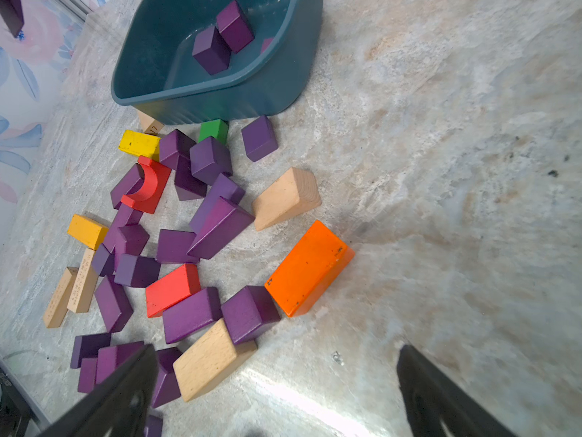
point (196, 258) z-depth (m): 0.265
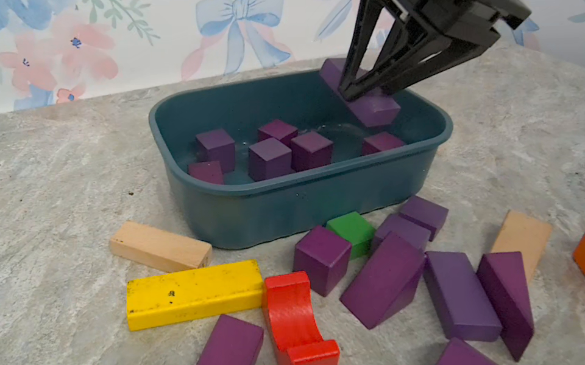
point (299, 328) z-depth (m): 0.254
